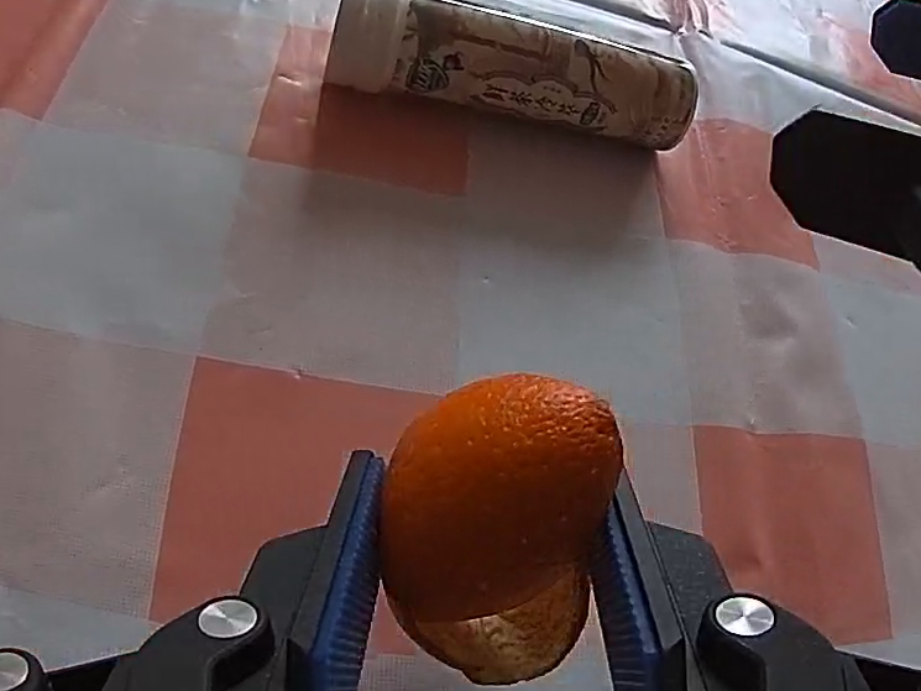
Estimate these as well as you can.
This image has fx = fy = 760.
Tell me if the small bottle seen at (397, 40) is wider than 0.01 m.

yes

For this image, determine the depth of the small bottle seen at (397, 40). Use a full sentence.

The distance between the lens and the small bottle seen at (397, 40) is 0.184 m.

